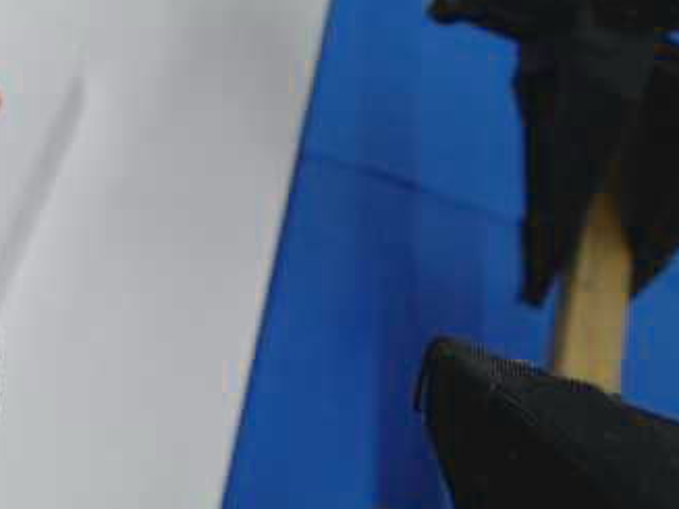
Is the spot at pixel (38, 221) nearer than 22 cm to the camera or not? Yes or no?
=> no
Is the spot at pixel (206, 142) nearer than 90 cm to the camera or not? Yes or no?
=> yes
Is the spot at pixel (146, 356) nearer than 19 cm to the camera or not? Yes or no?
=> no
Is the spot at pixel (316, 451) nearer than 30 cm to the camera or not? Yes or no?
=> no
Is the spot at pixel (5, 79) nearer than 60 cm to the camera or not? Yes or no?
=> yes
